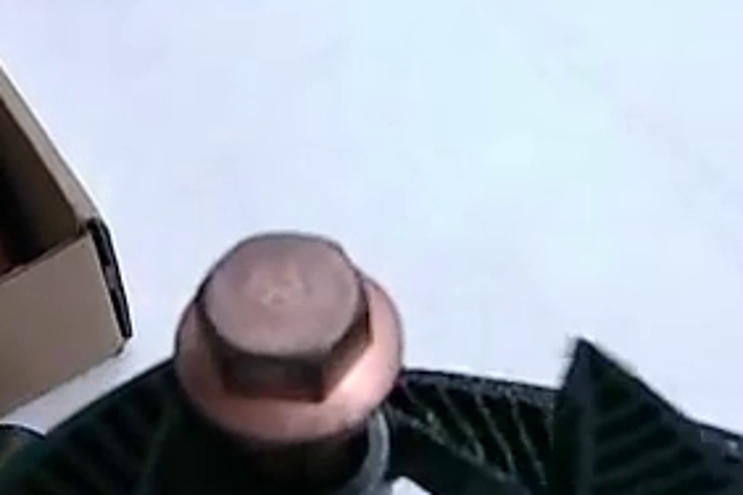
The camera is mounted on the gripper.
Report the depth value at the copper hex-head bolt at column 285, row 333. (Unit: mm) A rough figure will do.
110 millimeters
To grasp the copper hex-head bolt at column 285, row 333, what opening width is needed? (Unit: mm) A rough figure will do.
21 millimeters
